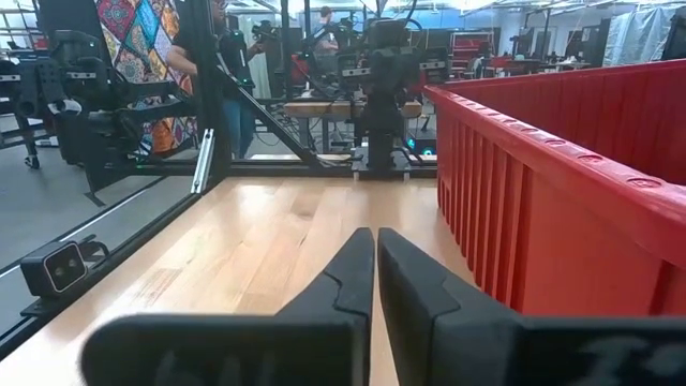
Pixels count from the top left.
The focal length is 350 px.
greater camera distance (point (610, 253), point (646, 101)) - point (646, 101)
distance from camera to point (87, 250) - 433 mm
real distance point (87, 250) to point (300, 232) - 279 mm
closest between point (373, 59) and point (268, 292) - point (268, 292)
point (487, 161) z-depth - 326 mm
camera range to point (300, 232) - 541 mm
point (487, 161) to point (646, 101) dist - 457 mm
d(point (373, 59), point (268, 292)) - 391 mm
